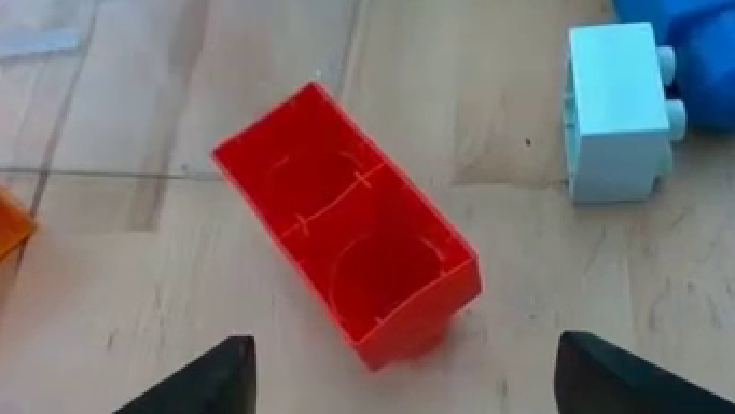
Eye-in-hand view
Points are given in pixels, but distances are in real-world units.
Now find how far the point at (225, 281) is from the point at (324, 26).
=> 9.3 cm
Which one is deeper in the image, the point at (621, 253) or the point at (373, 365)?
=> the point at (621, 253)
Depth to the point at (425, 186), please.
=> 19.5 cm
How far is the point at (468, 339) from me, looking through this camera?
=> 17.1 cm
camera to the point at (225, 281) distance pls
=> 19.2 cm
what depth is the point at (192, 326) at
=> 18.7 cm
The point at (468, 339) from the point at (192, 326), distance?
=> 7.4 cm
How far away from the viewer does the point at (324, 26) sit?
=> 23.2 cm
